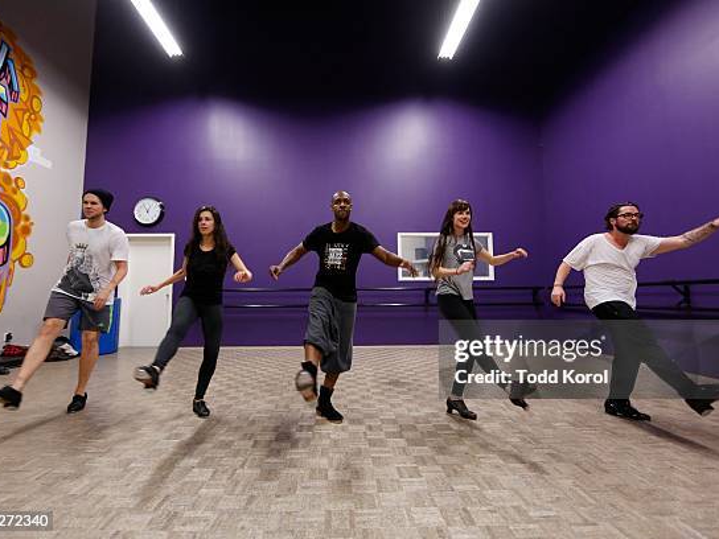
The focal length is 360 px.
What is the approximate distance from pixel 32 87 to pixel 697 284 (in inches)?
335

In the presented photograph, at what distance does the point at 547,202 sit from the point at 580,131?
4.00 ft

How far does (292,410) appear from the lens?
2632 mm

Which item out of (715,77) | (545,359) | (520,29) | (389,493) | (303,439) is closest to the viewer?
(389,493)

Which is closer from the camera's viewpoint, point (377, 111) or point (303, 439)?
point (303, 439)

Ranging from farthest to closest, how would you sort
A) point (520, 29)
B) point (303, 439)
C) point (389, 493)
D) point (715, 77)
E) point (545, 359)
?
point (520, 29), point (545, 359), point (715, 77), point (303, 439), point (389, 493)

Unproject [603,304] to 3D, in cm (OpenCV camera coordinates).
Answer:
(166, 24, 240)

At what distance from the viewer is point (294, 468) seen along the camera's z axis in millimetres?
1660

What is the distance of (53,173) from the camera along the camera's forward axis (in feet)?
17.6

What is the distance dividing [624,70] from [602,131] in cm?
74

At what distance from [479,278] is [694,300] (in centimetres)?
284

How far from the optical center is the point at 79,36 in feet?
19.3

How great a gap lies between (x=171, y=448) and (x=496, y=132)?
651cm

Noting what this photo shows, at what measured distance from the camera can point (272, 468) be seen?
1661 mm

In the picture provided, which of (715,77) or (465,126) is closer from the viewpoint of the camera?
(715,77)

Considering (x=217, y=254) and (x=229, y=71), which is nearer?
(x=217, y=254)

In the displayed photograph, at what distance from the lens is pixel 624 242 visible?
95.5 inches

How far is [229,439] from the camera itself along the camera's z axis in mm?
2043

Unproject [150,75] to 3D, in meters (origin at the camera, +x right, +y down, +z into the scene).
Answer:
(-3.59, -3.33, 6.20)

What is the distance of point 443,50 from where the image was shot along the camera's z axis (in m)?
5.64

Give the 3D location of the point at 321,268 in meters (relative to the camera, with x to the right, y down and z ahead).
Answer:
(-0.24, -0.01, 2.28)

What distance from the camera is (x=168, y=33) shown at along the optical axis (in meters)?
5.29

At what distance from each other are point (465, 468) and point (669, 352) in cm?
363
